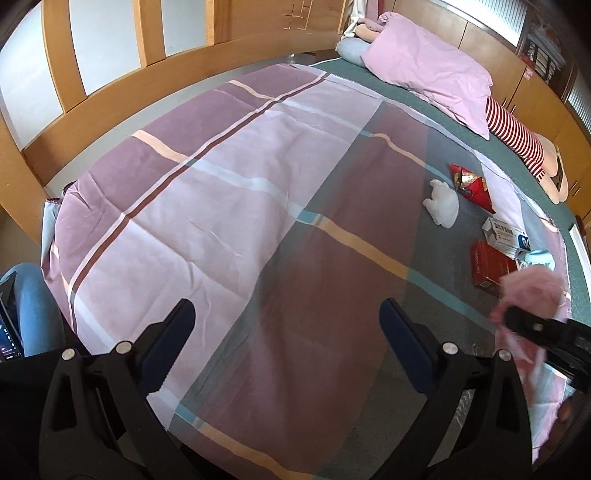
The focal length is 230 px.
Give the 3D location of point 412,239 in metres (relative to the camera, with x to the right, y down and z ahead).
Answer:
(0.137, 0.002, 0.221)

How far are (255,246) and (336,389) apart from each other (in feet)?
0.45

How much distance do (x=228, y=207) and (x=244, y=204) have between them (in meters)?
0.02

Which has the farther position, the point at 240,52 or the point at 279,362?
the point at 240,52

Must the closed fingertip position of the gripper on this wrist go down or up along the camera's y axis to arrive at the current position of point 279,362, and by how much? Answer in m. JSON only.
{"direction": "down", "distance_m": 0.057}

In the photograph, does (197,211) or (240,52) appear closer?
(197,211)

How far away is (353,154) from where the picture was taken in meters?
0.28

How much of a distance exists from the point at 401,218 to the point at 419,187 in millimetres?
77

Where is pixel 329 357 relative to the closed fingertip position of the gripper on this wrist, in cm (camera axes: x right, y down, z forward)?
(3.3, 5.7, 2.3)

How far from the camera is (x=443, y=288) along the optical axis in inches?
7.60

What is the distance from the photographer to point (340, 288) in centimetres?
18.5

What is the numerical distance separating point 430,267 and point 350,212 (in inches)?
4.21

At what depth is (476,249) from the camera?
0.21 metres

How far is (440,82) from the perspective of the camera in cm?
46.2

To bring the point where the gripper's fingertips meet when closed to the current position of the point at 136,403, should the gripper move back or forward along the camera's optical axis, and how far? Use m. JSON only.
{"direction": "back", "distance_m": 0.093}

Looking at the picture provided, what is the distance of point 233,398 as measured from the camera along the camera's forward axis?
0.13 m

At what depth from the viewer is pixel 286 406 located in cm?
13.1

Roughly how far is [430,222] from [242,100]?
1.137 feet

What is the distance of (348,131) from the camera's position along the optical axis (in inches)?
12.48

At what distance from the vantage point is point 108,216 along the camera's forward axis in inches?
7.57

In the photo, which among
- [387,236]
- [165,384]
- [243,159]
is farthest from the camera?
[243,159]

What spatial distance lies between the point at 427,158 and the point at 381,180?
5.72 inches

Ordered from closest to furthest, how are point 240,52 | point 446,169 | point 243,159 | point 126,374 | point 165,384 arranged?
point 126,374
point 165,384
point 243,159
point 446,169
point 240,52

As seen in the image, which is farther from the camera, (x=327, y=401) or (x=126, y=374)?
(x=327, y=401)

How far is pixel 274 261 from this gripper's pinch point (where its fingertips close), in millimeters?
63

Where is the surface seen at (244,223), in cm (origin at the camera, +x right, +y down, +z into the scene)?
(-3.9, -1.3, 20.8)

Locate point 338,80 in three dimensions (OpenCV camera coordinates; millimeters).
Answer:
(130, -395, 461)
